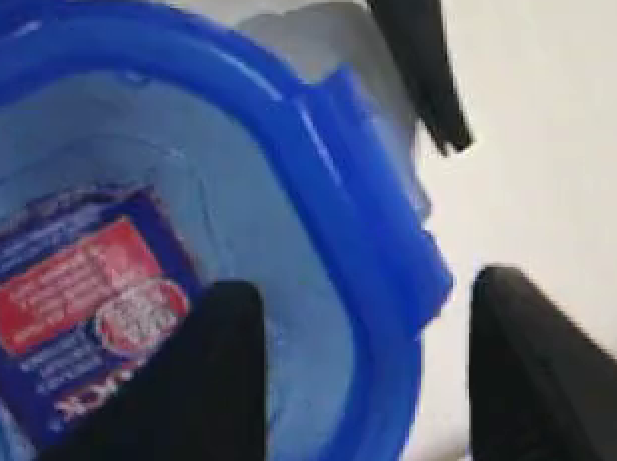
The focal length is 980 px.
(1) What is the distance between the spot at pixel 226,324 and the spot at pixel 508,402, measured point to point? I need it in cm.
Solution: 2.9 cm
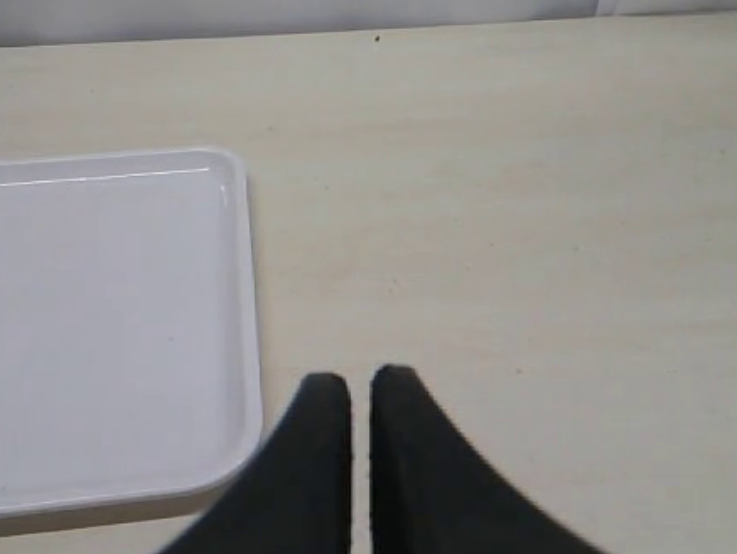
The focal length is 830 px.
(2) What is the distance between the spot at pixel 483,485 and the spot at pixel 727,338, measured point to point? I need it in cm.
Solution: 35.7 cm
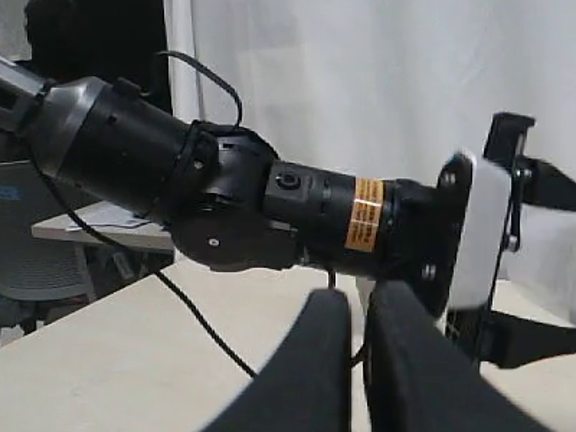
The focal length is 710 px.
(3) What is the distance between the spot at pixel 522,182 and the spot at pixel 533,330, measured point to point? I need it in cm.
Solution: 7.2 cm
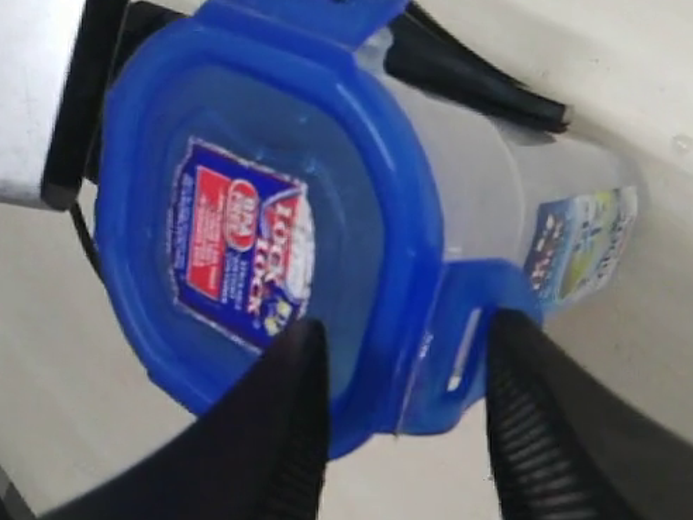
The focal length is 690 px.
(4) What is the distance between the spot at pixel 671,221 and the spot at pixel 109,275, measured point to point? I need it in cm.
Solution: 19.5 cm
